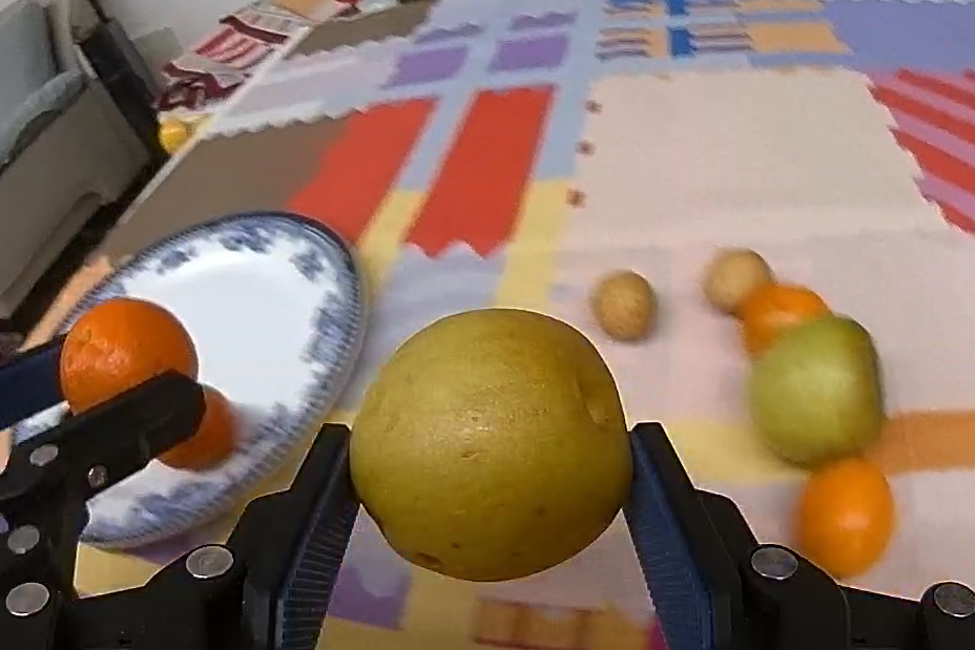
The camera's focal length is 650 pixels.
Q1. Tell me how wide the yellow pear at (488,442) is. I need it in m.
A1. 0.047

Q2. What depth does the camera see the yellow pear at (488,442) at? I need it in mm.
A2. 95

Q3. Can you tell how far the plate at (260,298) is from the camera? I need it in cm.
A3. 32.8

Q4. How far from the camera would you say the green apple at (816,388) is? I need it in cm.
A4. 17.2

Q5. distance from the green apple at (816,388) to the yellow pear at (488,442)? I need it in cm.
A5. 12.4

